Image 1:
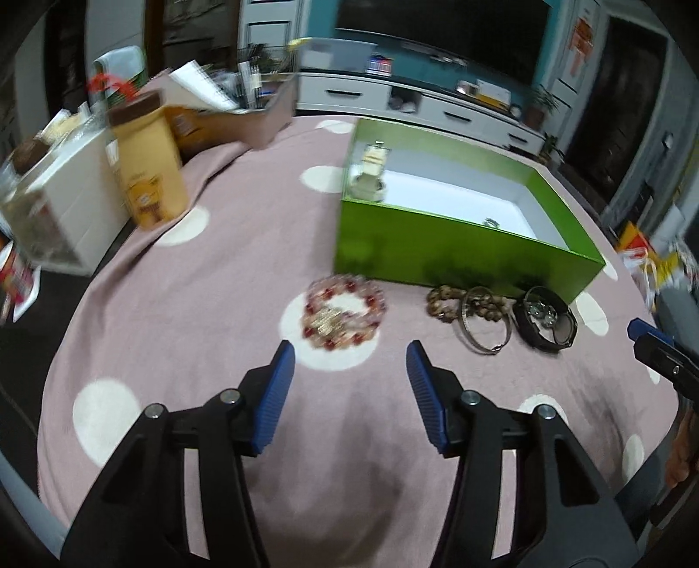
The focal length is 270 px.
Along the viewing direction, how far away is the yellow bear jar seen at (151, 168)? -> 7.4in, roughly.
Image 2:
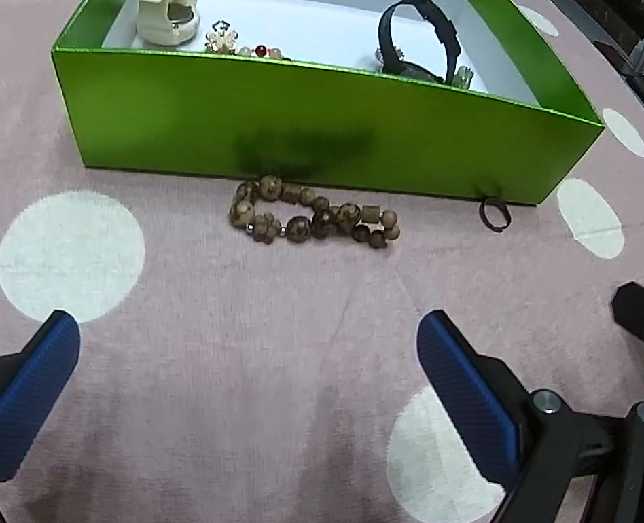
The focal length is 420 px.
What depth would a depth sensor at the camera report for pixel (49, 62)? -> It's about 8.3in away.
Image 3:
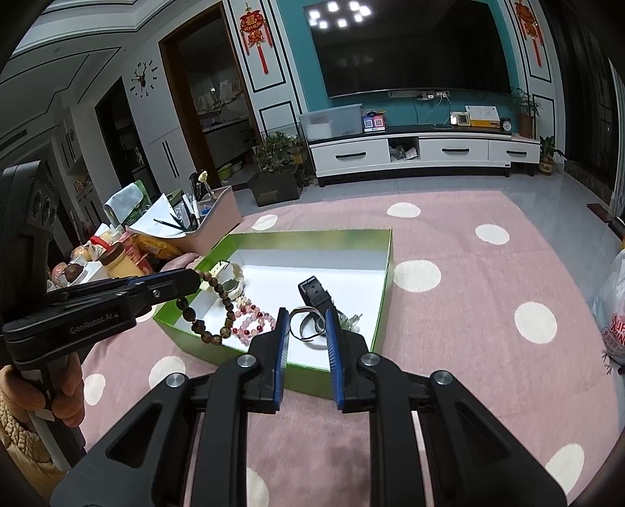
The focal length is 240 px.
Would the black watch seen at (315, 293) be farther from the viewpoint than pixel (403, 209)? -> No.
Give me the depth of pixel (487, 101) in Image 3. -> Close to 51.9in.
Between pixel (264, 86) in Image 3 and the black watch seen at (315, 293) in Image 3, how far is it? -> Straight line: 85.6in.
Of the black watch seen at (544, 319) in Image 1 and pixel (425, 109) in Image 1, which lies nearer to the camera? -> Pretty sure it's the black watch seen at (544, 319) in Image 1.
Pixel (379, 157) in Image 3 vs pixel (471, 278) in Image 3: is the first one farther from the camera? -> Yes.
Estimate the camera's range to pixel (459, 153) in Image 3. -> I'd say 57.4in.
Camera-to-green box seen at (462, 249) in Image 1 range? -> The depth is 7.5in.
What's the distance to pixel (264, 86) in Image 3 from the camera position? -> Estimated at 68.7in.
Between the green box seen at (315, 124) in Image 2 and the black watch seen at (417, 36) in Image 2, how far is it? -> Straight line: 8.3in.
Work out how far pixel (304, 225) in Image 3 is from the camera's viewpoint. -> Estimated at 20.7in.
